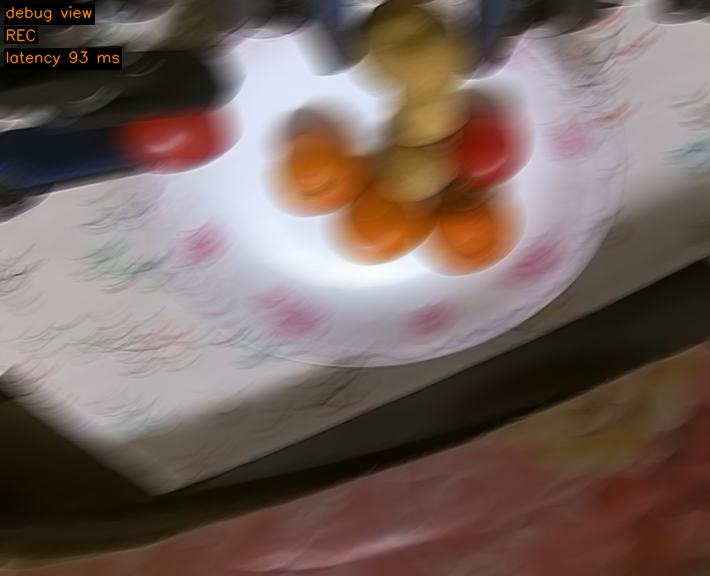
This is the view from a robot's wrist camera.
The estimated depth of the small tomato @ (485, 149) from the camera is 21.7 centimetres.
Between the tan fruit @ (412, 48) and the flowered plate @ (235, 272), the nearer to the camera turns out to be the tan fruit.
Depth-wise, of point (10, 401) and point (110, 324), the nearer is point (110, 324).
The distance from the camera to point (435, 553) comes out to 29.5 centimetres.
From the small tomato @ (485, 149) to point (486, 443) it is 15.5 centimetres.
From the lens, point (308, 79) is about 22.2 centimetres away.
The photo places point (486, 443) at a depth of 30.2 centimetres.
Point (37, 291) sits 31.6 centimetres from the camera.
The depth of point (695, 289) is 28.3 centimetres.
